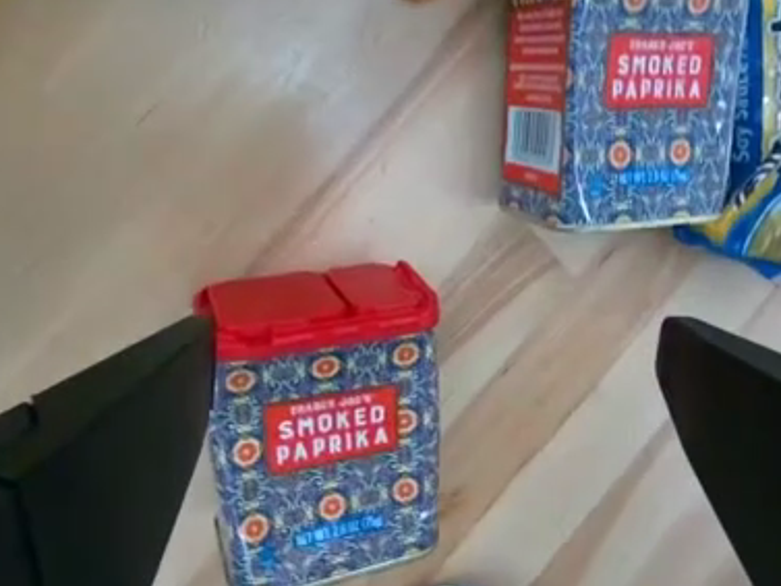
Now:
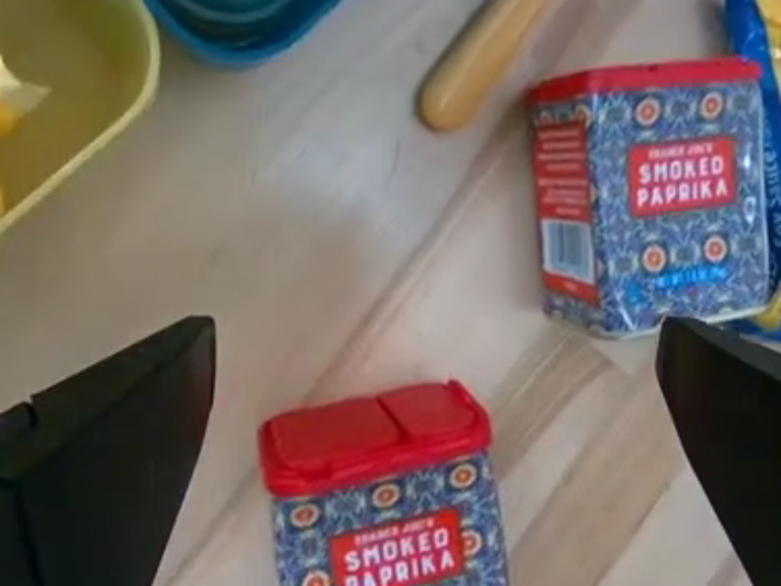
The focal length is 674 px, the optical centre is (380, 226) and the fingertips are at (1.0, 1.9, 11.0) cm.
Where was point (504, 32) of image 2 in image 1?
out of view
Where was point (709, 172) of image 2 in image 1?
[686, 72]
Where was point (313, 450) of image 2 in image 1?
[254, 316]
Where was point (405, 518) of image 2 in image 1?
[343, 392]
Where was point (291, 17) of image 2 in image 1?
out of view
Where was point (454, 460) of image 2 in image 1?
[399, 338]
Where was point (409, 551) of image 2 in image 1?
[344, 425]
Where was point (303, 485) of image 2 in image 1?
[241, 350]
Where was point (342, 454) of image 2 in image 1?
[284, 321]
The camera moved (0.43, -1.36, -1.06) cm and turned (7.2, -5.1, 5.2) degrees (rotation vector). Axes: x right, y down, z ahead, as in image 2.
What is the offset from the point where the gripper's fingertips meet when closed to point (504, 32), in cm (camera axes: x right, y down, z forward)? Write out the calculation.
Match in image 1: out of view, so can't triangulate
Depth by eye ≈ 22.6 cm
Right of the camera = (x - centre x) · depth / focal length = (504 - 380) · 22.6 / 674 = 4.2 cm
Down from the camera = (y - centre y) · depth / focal length = (32 - 226) · 22.6 / 674 = -6.5 cm
From the fingertips = (right, down, depth) - fingertips = (4.2, -6.5, 22.6) - (1.0, 1.9, 11.0) = (3.2, -8.4, 11.6) cm
Between the fingers? no
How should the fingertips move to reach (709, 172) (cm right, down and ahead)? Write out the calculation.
Match in image 1: (686, 72)
Lens distortion: small
Corrected for the turn = (686, 72) rotated by (-7.2, 5.1, -5.2) degrees = (741, 124)
Disparity in y = 124 - 172 = -48 px
Pixels from centre = 124 - 226 = -102 px
Depth = (focal length · move down - pixels from centre · move ahead) / disparity = (674 · (-1.36) - (-102) · (-1.06)) / (-48) = (-916.64 - 108.12) / (-48) = -1024.76 / (-48) = 21.3 cm
Right of the camera = (x - centre x) · depth / focal length = (709 - 380) · 21.3 / 674 = 10.4 cm
Down from the camera = (y - centre y) · depth / focal length = (172 - 226) · 21.3 / 674 = -1.7 cm
From the fingertips = (right, down, depth) - fingertips = (10.4, -1.7, 21.3) - (1.0, 1.9, 11.0) = (9.4, -3.6, 10.3) cm
Between the fingers? no
